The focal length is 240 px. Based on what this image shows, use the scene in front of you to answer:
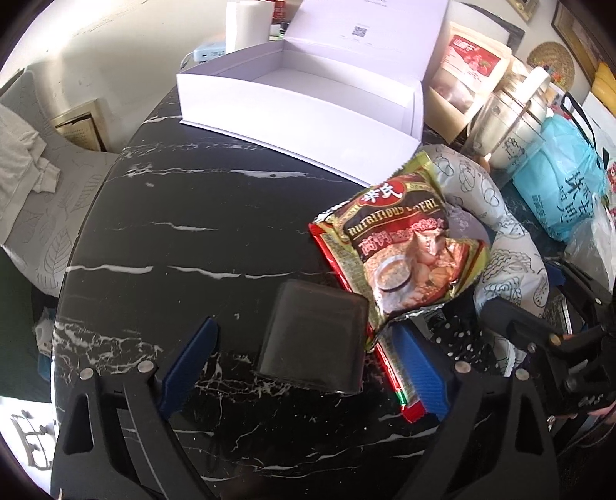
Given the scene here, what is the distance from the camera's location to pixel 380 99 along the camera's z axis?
0.292m

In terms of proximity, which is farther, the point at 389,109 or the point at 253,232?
the point at 389,109

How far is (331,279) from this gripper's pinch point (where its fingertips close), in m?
0.026

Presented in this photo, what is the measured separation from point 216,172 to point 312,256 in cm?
10.3

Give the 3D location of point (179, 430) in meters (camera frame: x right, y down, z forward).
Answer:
(-0.067, 0.098, 0.084)

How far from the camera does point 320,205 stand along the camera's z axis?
0.171m

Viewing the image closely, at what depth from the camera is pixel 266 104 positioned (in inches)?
6.28

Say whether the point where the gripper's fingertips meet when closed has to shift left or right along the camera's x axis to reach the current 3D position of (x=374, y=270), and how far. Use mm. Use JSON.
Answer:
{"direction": "right", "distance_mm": 31}

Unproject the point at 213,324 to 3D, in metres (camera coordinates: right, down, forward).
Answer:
(-0.044, 0.037, 0.104)

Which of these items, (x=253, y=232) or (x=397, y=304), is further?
(x=253, y=232)

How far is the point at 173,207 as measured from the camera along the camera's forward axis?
0.152 metres

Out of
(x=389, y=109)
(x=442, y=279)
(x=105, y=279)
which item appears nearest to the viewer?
(x=442, y=279)

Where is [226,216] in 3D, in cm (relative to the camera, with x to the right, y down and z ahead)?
(-5.3, -2.2, 15.4)

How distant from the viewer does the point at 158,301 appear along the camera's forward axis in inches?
4.67

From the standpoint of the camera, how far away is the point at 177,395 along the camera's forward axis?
0.205 ft

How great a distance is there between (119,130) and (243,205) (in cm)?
80.5

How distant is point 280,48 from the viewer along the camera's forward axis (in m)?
0.271

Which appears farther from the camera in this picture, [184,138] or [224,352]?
[184,138]

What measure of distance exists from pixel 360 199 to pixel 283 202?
6.4 centimetres

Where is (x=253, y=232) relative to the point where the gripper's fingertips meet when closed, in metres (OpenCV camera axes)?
(-0.033, -0.045, 0.021)

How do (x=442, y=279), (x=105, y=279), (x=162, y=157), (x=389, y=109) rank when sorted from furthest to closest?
1. (x=389, y=109)
2. (x=162, y=157)
3. (x=105, y=279)
4. (x=442, y=279)

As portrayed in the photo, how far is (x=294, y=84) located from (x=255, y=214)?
0.781 feet

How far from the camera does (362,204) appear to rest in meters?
0.121

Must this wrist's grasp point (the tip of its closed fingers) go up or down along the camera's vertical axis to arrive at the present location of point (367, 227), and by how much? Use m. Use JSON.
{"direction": "up", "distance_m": 0.045}

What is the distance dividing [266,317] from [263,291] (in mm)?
16

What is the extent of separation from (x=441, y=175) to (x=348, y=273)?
115 mm

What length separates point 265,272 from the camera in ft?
0.456
